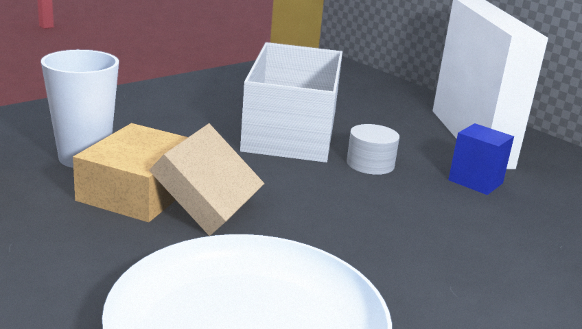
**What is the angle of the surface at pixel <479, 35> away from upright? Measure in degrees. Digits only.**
0

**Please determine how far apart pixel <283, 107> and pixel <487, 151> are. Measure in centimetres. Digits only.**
21

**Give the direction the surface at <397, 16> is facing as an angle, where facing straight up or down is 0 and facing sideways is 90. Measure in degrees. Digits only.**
90

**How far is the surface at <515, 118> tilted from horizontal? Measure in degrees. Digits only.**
90

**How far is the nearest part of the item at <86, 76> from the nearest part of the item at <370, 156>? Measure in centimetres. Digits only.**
24

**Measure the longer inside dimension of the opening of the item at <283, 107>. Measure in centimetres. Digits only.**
15

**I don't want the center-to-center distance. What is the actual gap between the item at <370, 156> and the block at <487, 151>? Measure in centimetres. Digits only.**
6

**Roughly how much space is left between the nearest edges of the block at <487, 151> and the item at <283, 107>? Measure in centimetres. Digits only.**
13

